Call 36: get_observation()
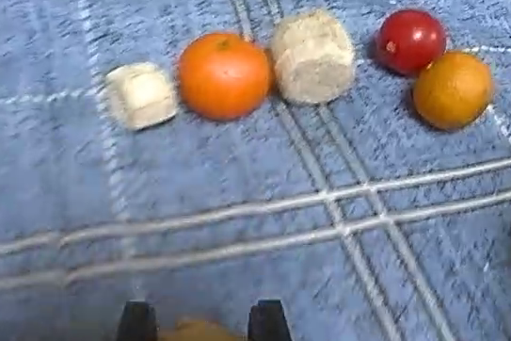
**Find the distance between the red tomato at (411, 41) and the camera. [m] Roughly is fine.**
The depth is 0.22 m.

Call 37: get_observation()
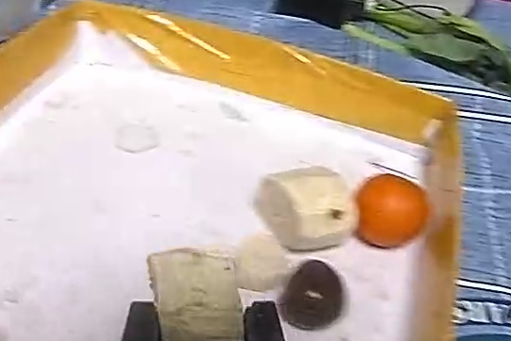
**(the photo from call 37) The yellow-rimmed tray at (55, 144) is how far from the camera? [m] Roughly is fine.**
About 0.29 m.

